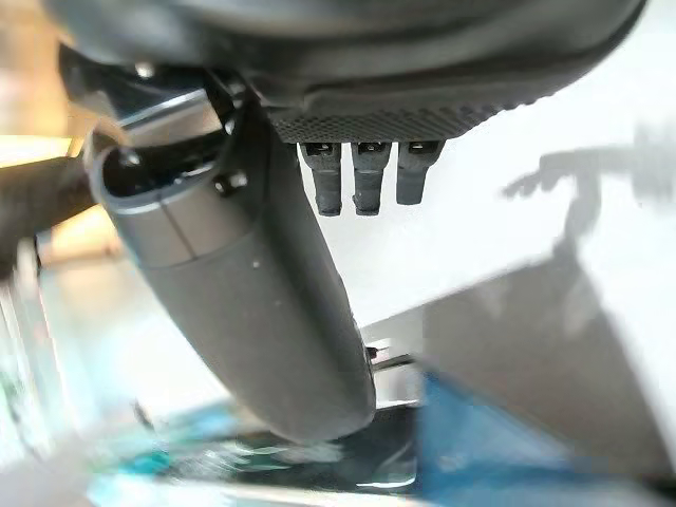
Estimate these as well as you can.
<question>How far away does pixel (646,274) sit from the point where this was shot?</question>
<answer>21.5 centimeters</answer>
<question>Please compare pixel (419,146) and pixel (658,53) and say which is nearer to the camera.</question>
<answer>Pixel (419,146)</answer>
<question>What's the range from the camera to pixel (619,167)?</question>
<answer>22.1 centimeters</answer>
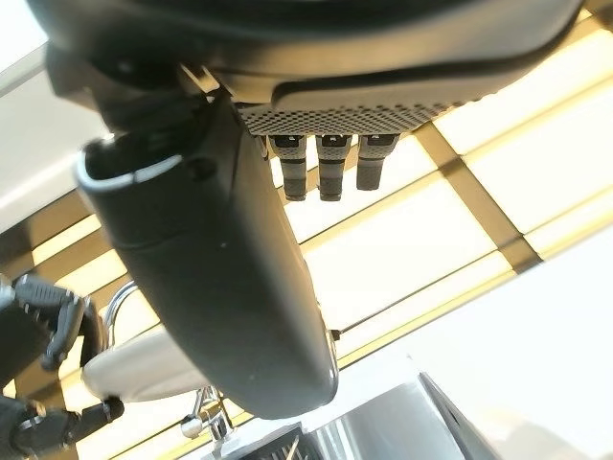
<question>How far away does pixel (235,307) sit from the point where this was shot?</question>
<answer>6.5 centimeters</answer>
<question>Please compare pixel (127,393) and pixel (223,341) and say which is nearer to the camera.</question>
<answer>Pixel (223,341)</answer>
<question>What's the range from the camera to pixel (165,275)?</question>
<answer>5.8 centimeters</answer>
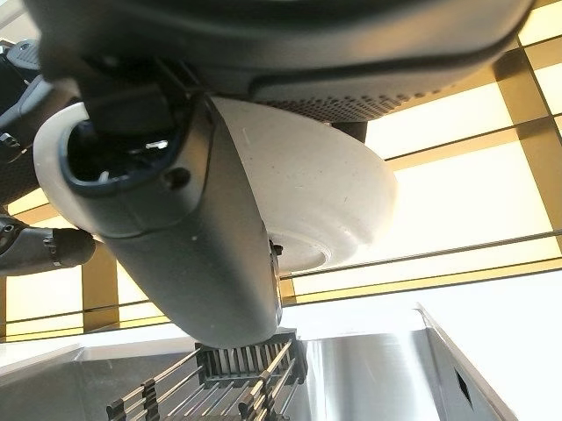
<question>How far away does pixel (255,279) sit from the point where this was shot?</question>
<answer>9.2 centimeters</answer>
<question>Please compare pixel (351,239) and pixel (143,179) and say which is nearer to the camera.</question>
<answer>Pixel (143,179)</answer>
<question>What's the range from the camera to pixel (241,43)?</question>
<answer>4.5 centimeters</answer>
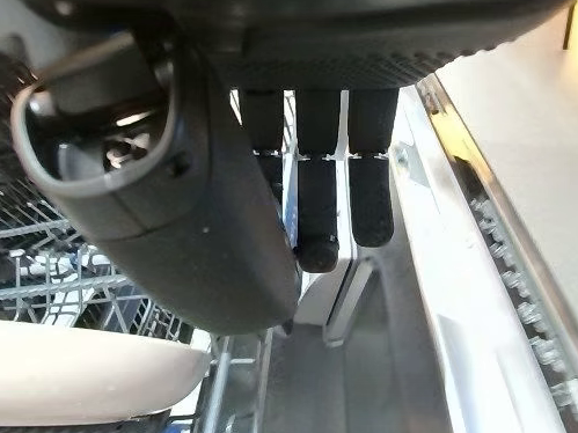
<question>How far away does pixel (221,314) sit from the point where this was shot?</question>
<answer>8.0 centimeters</answer>
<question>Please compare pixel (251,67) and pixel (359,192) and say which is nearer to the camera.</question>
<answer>Pixel (251,67)</answer>
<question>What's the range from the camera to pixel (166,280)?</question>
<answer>6.6 centimeters</answer>
